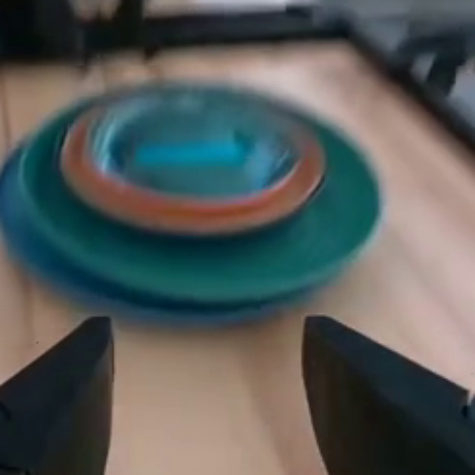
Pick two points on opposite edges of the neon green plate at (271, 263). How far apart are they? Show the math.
True size ≈ 23.8 cm
Edge pixels: (22, 193), (379, 193)
Size in the image = 379 - 22 = 357 px
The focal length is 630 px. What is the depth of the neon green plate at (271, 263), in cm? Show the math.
Depth = focal length · true size / size in the image = 630 · 23.8 / 357 = 42.0 cm
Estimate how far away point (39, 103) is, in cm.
56.8
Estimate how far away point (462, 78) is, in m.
2.429
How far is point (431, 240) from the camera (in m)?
0.445
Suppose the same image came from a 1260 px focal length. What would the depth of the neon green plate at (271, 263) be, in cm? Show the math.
Depth = focal length · true size / size in the image = 1260 · 23.8 / 357 = 84.0 cm
